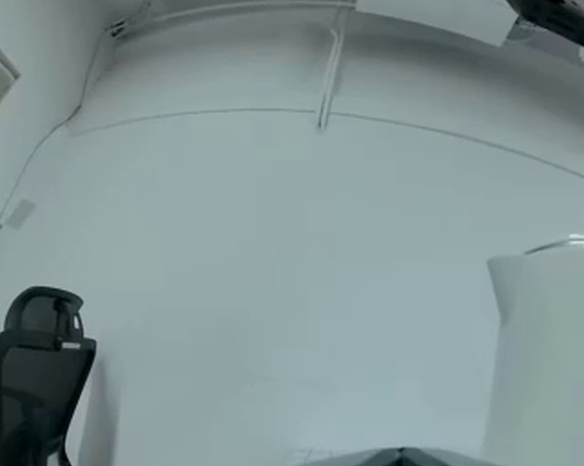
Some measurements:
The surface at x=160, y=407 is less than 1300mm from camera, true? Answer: Yes.
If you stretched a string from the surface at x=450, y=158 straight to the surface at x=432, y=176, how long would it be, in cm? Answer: 14.6cm.
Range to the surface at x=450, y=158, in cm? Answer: 106.9cm.
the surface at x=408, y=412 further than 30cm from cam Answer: Yes.
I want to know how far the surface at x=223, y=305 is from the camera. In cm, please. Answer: 94.9cm.
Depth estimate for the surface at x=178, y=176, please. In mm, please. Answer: 1242mm.
